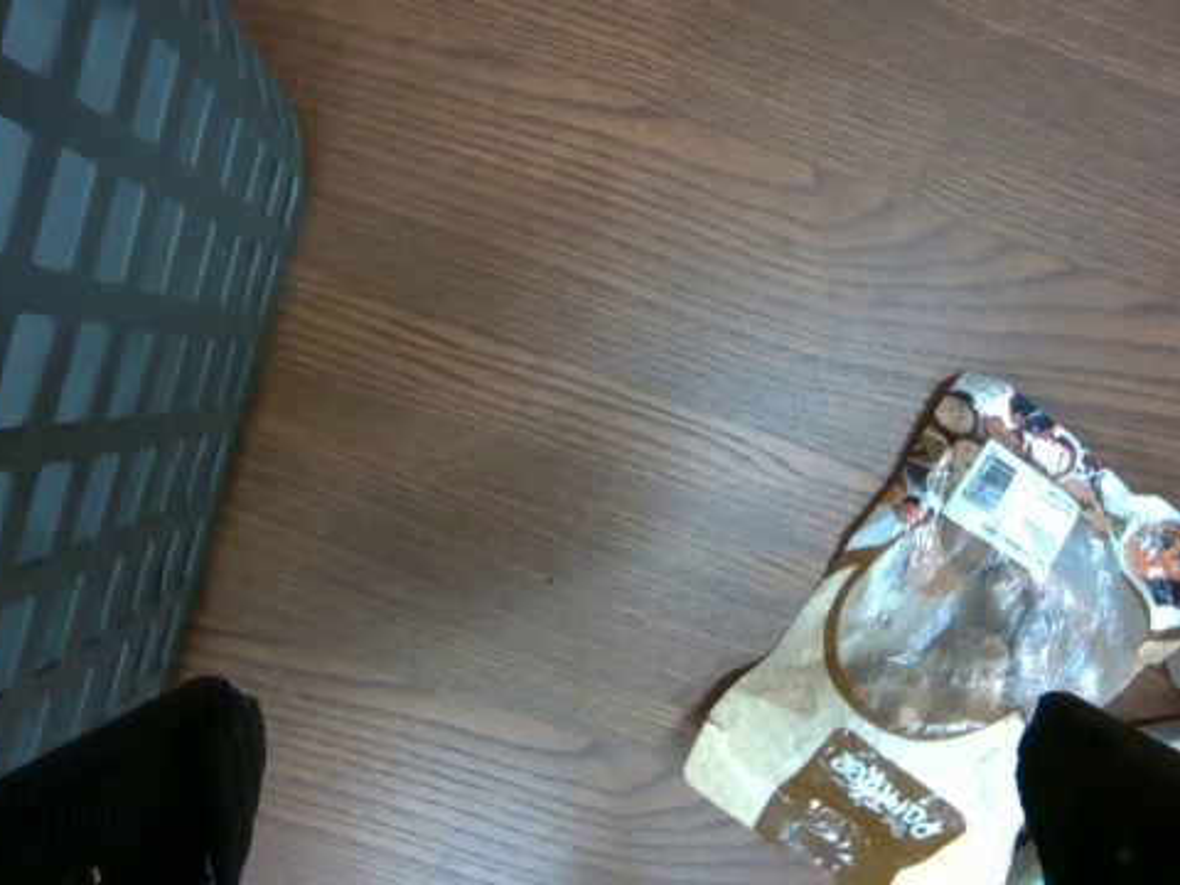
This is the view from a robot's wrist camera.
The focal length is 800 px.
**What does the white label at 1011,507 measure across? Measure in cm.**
5.0 centimeters.

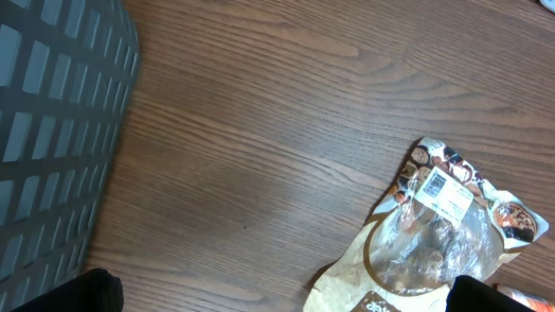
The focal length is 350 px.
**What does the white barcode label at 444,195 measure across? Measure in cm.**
4.9 centimeters.

